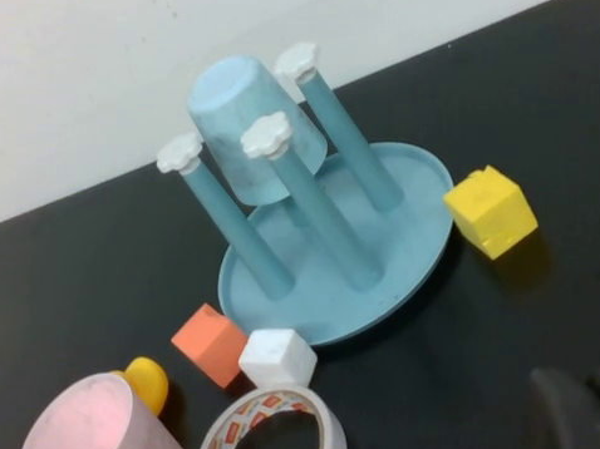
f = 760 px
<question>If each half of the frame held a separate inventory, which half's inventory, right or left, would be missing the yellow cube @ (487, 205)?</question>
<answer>left</answer>
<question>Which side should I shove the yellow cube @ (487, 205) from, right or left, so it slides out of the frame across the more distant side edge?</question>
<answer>right</answer>
